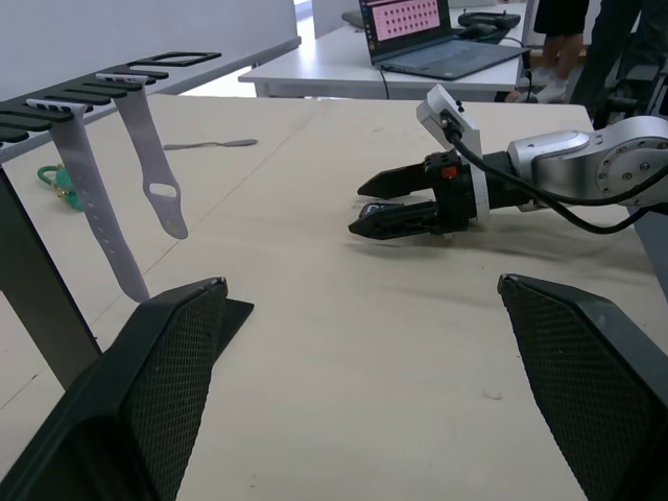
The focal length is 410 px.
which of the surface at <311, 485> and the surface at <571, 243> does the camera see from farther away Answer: surface at <571, 243>
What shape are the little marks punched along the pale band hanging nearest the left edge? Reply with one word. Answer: Holes
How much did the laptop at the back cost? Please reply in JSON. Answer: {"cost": null, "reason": "can't tell the price from a photo"}
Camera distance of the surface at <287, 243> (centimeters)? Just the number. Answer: 38
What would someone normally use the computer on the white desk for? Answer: Working, typing and browsing
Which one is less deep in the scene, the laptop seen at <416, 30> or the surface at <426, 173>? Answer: surface at <426, 173>
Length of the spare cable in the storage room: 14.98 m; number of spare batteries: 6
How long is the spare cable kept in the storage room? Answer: 14.98 m
